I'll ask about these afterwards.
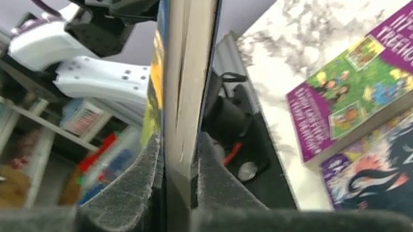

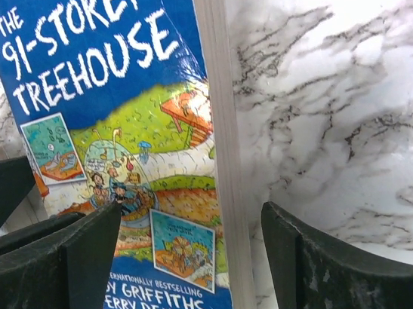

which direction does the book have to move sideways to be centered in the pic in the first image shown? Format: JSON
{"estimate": "left"}
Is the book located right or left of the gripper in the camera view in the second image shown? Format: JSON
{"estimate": "left"}
